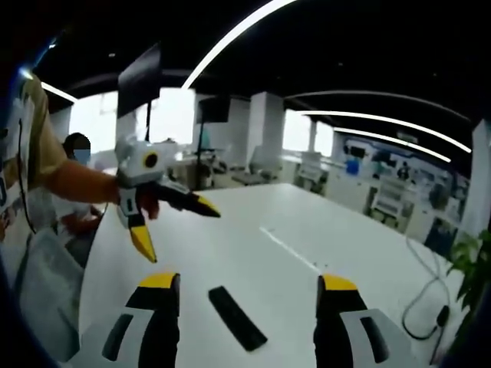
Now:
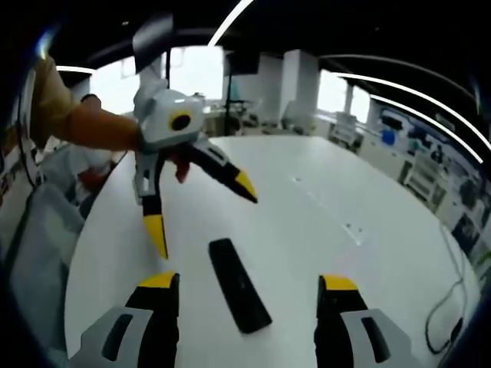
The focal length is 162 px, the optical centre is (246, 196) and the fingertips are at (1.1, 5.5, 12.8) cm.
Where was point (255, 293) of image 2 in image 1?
[250, 322]
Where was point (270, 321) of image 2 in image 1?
[266, 339]
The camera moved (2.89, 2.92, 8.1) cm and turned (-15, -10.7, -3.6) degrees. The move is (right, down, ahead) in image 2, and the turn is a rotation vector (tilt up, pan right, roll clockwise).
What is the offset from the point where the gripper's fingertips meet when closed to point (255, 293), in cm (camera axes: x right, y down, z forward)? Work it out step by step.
Same point in image 1: (250, 322)
Lens distortion: too large to triangulate
Depth by eye ≈ 18.3 cm
Right of the camera ≈ 1.1 cm
Down from the camera ≈ 12.6 cm
From the fingertips = (right, down, depth) - fingertips = (1.1, 12.6, 18.3) - (1.1, 5.5, 12.8) = (0.0, 7.1, 5.5) cm
Between the fingers? no
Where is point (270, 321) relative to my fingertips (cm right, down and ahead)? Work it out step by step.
Same point in image 1: (266, 339)
Lens distortion: too large to triangulate
Depth by eye ≈ 15.0 cm
Right of the camera ≈ 2.8 cm
Down from the camera ≈ 15.0 cm
From the fingertips = (right, down, depth) - fingertips = (2.8, 15.0, 15.0) - (1.1, 5.5, 12.8) = (1.7, 9.5, 2.2) cm
Between the fingers? no
